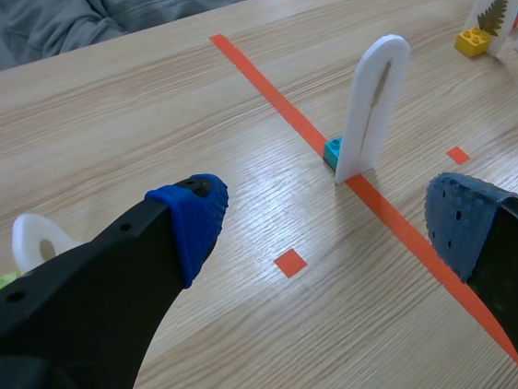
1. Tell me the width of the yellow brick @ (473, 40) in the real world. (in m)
That'd be about 0.044 meters.
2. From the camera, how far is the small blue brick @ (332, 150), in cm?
Close to 35.4 centimeters.
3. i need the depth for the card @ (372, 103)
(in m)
Roughly 0.286 meters from the viewpoint.
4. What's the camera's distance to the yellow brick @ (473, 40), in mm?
The depth is 486 millimeters.
